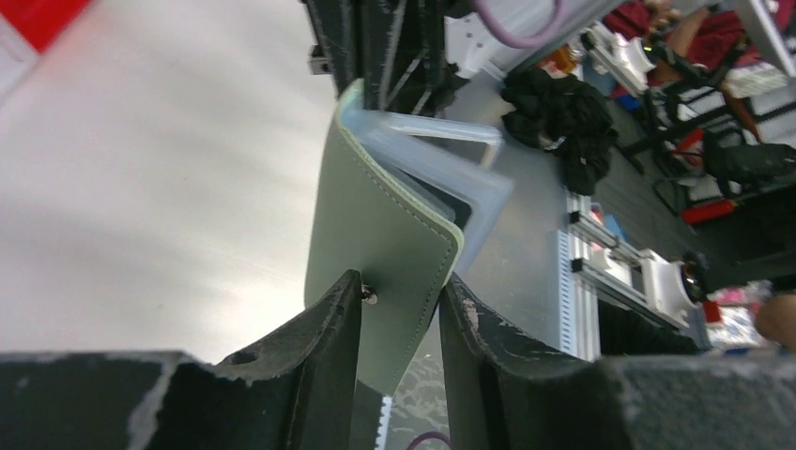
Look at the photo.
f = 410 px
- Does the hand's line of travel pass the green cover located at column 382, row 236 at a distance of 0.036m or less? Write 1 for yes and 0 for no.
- 1
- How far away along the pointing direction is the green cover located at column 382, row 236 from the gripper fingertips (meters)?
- 0.006m
